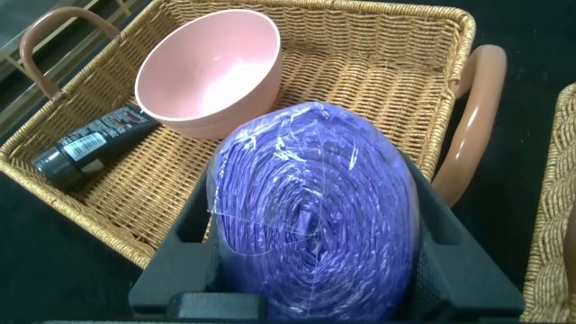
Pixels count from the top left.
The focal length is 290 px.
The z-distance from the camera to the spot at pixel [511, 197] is 219 mm.
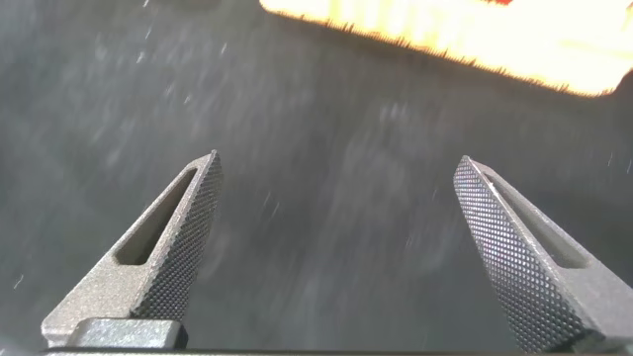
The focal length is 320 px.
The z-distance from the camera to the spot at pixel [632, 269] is 261 mm.
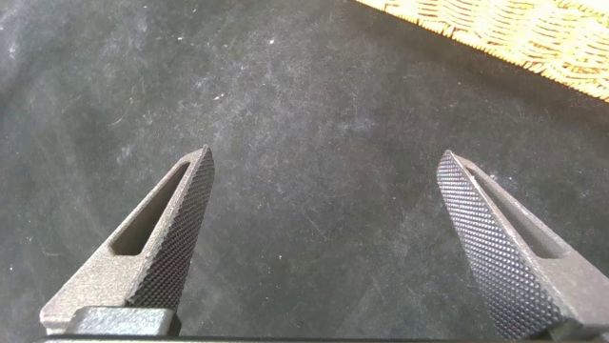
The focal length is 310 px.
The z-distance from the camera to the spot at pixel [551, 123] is 204 mm.
